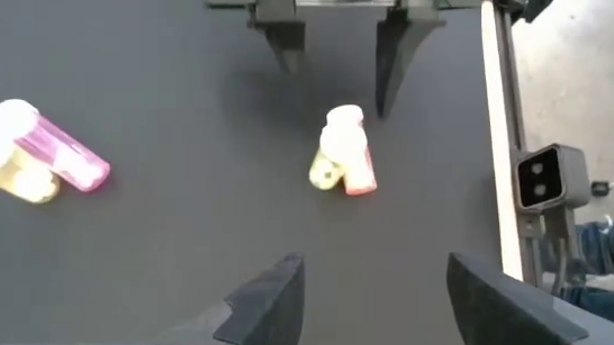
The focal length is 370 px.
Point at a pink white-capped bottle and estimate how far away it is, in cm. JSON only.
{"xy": [14, 117], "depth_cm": 21.2}
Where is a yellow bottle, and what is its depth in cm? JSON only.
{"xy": [8, 168], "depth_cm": 18.9}
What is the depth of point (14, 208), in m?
0.218
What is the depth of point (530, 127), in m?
1.363
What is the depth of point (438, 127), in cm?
31.1
